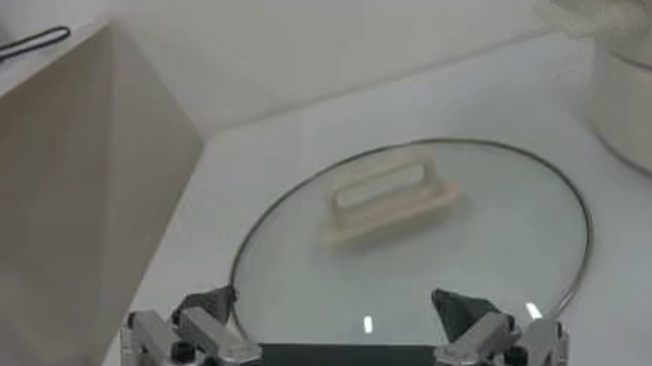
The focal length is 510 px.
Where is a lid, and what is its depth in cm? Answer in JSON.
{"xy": [452, 214], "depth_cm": 40.7}
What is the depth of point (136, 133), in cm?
74.4
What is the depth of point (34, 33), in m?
0.676
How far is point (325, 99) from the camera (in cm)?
70.4
